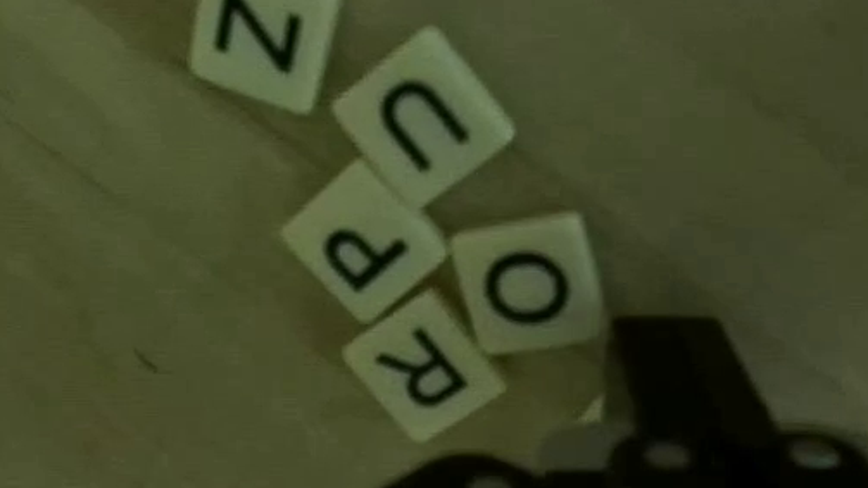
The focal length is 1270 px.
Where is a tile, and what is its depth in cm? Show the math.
Pixel: (263, 30)
Edges: (196, 12), (328, 50)
Size in the image = sqrt((328 - 196)^2 + (50 - 12)^2) = 137 px
Physical size: about 1.9 cm
Distance = focal length * physical size / size in the image = 1270 * 1.9 / 137 = 17.6 cm
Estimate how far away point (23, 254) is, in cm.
20.3
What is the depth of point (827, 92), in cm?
15.6
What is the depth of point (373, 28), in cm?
17.0
